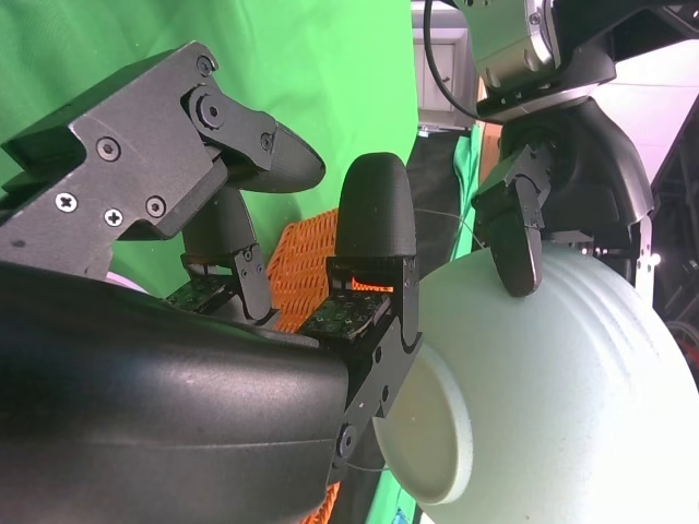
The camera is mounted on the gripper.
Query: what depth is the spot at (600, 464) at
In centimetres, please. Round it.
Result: 18
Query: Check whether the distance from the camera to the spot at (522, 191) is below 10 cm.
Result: No.
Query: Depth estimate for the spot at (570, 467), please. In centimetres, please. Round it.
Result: 18
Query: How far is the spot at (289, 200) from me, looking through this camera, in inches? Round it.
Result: 17
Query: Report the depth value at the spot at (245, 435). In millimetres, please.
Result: 77
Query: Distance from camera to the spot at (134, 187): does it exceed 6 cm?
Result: Yes.
